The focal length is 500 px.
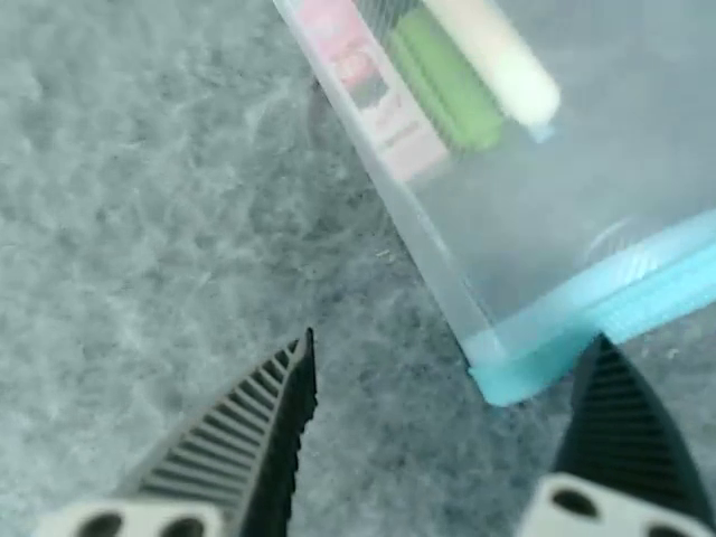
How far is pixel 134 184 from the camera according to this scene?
0.155 metres

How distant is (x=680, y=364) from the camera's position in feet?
0.385

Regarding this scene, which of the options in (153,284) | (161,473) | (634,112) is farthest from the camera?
(153,284)

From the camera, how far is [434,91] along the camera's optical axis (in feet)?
0.428

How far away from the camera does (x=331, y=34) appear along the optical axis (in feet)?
0.454

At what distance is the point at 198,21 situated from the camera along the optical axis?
0.149 meters

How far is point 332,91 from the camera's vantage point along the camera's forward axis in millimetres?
138

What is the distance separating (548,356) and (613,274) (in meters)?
0.024

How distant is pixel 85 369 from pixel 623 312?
15.6cm

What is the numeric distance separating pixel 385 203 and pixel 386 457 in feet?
0.223

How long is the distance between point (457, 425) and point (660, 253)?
6.4cm

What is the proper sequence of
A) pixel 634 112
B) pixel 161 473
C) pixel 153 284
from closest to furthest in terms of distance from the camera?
pixel 161 473 < pixel 634 112 < pixel 153 284

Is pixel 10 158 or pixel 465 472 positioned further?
pixel 10 158

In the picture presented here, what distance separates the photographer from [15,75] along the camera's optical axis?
0.556 feet

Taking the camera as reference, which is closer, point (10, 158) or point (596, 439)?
point (596, 439)

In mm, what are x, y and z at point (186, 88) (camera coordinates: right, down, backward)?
(-51, -54, -150)

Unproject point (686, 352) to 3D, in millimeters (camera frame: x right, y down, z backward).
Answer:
(76, 19, -117)

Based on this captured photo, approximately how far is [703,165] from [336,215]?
0.088 meters

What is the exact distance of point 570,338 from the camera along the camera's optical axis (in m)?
0.120

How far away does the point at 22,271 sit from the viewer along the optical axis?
0.168 metres

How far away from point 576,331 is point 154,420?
0.122 meters

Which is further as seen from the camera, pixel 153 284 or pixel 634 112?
pixel 153 284

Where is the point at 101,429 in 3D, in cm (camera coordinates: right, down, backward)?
(-8.0, 4.9, -15.9)
